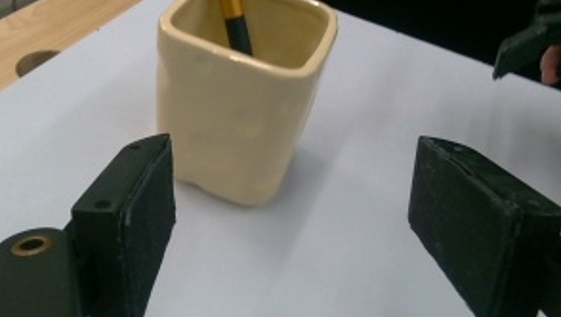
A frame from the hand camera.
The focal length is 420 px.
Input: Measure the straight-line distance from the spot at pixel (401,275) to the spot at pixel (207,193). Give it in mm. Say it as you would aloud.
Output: One hundred thirty-four millimetres.
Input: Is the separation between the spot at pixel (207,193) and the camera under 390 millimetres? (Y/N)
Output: Y.
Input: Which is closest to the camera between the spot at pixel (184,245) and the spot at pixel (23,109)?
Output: The spot at pixel (184,245).
